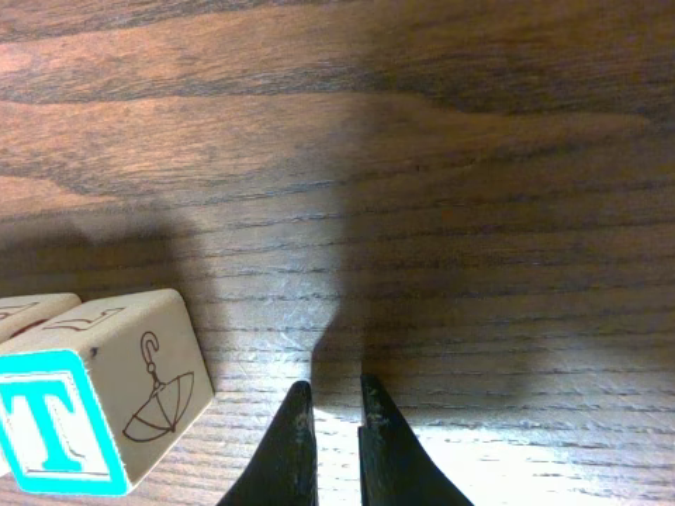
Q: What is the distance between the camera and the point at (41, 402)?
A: 81 mm
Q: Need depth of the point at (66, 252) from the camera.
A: 110 mm
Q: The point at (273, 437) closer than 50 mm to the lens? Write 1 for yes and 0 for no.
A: 0
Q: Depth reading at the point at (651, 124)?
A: 71 mm
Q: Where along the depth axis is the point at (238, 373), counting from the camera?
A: 105 mm
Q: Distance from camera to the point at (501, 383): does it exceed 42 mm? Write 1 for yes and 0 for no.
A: 1
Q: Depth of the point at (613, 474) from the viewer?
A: 88 mm
